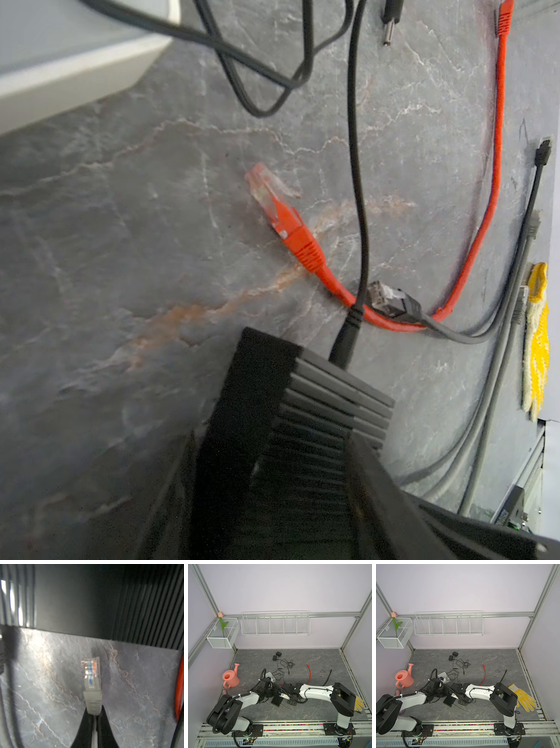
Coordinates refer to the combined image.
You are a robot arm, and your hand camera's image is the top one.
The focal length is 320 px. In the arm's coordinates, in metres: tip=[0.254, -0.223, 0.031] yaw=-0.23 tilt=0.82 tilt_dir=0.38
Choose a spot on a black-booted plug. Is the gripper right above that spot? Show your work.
Black-booted plug: pixel (390, 300)
Spot straight below the gripper: (259, 457)
Error right in the image: about 0.091 m
Error up in the image: about 0.038 m
Image right, in the arm's axes = (cos(yaw), sin(yaw)) = (cos(-0.23), sin(-0.23)) = (0.974, -0.228)
Image up, in the arm's axes = (-sin(yaw), cos(yaw)) = (0.228, 0.974)
Move = error right * image right + error up * image up = 0.091 * (0.974, -0.228) + 0.038 * (0.228, 0.974) = (0.097, 0.016) m
New position = tip + move = (0.254, -0.223) + (0.097, 0.016) = (0.351, -0.207) m
Distance to move = sqrt(0.097^2 + 0.016^2) = 0.098 m
Lined up (within 0.02 m)? 0.098 >= 0.02, so no
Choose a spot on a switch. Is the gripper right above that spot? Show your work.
Switch: pixel (318, 412)
Spot straight below the gripper: (259, 457)
Error right in the image: about 0.013 m
Error up in the image: about 0.013 m
Image right, in the arm's axes = (cos(yaw), sin(yaw)) = (cos(-0.23), sin(-0.23)) = (0.974, -0.228)
Image up, in the arm's axes = (-sin(yaw), cos(yaw)) = (0.228, 0.974)
Move = error right * image right + error up * image up = 0.013 * (0.974, -0.228) + 0.013 * (0.228, 0.974) = (0.016, 0.010) m
New position = tip + move = (0.254, -0.223) + (0.016, 0.010) = (0.270, -0.213) m
Distance to move = sqrt(0.016^2 + 0.010^2) = 0.019 m
Lined up (within 0.02 m)? 0.019 < 0.02, so yes
